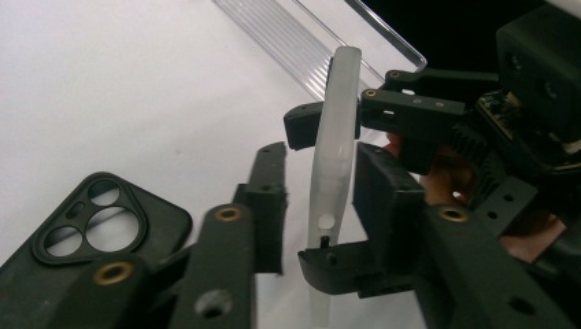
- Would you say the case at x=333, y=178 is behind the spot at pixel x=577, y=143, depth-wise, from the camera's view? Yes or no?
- no
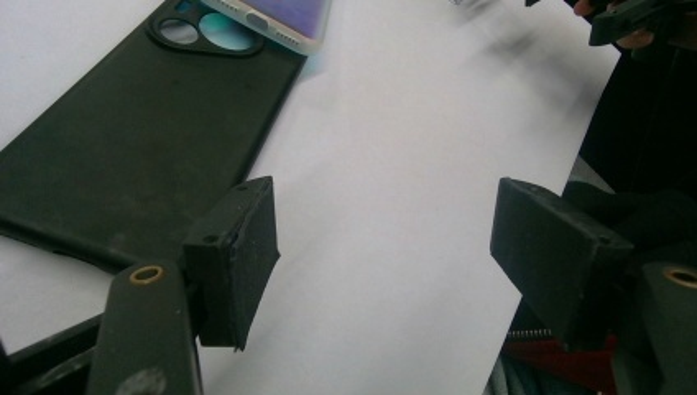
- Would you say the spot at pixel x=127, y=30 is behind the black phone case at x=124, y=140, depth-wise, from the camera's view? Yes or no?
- yes
